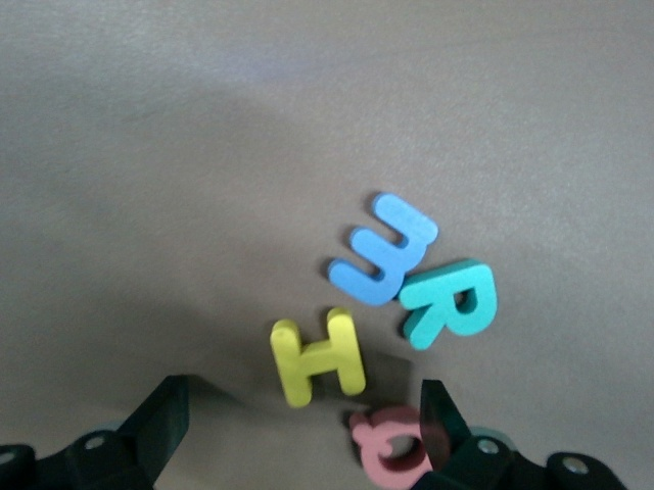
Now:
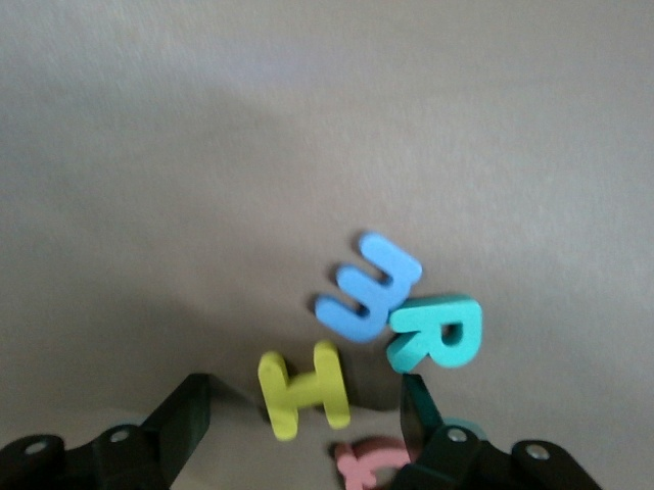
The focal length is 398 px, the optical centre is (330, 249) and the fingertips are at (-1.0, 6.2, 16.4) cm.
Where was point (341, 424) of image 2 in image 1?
[356, 389]
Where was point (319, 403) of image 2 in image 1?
[334, 370]
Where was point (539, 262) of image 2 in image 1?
[557, 224]
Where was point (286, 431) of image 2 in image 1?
[300, 398]
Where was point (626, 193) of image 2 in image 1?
[649, 151]
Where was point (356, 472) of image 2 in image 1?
[371, 440]
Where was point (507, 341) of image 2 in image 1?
[524, 305]
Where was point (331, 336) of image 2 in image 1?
[345, 301]
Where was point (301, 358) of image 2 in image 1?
[314, 326]
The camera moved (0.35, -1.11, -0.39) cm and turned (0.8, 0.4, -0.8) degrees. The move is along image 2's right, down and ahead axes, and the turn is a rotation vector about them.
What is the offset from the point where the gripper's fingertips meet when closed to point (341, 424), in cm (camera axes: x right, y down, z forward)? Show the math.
Match in image 1: (356, 389)
Lens distortion: small
Corrected for the turn = (356, 389) rotated by (-0.8, -0.4, 0.8) degrees = (351, 396)
Disparity in y = 396 - 424 = -28 px
Pixels from centre = 396 - 249 = 147 px
Depth = (focal length × move down - pixels from centre × move ahead) / disparity = (398 × (-1.11) - 147 × (-0.39)) / (-28) = (-441.78 - (-57.33)) / (-28) = -384.45 / (-28) = 13.7 cm
Right of the camera = (x - centre x) × depth / focal length = (341 - 330) × 13.7 / 398 = 0.4 cm
Down from the camera = (y - centre y) × depth / focal length = (424 - 249) × 13.7 / 398 = 6.0 cm
Offset = (right, down, depth) - fingertips = (0.4, 6.0, 13.7) - (-1.0, 6.2, 16.4) = (1.4, -0.2, -2.7) cm
If I closed now, would that point be between the fingertips? maybe
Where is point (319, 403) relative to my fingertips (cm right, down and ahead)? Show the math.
Match in image 1: (334, 370)
Lens distortion: small
Corrected for the turn = (334, 370) rotated by (-0.8, -0.4, 0.8) degrees = (329, 376)
Disparity in y = 376 - 403 = -27 px
Pixels from centre = 376 - 249 = 127 px
Depth = (focal length × move down - pixels from centre × move ahead) / disparity = (398 × (-1.11) - 127 × (-0.39)) / (-27) = (-441.78 - (-49.53)) / (-27) = -392.25 / (-27) = 14.5 cm
Right of the camera = (x - centre x) × depth / focal length = (319 - 330) × 14.5 / 398 = -0.4 cm
Down from the camera = (y - centre y) × depth / focal length = (403 - 249) × 14.5 / 398 = 5.6 cm
Offset = (right, down, depth) - fingertips = (-0.4, 5.6, 14.5) - (-1.0, 6.2, 16.4) = (0.6, -0.6, -1.9) cm
If I closed now, would that point be between the fingertips? yes
